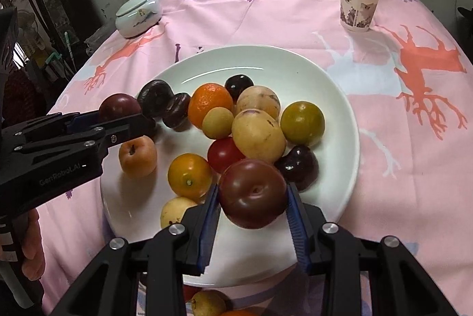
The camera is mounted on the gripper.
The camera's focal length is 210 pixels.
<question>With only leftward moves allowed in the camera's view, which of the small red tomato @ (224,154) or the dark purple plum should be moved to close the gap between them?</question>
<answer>the dark purple plum</answer>
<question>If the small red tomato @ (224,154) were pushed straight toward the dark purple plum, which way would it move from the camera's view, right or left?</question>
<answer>right</answer>
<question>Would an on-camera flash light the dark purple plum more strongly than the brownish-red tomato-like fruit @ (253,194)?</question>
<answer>no</answer>
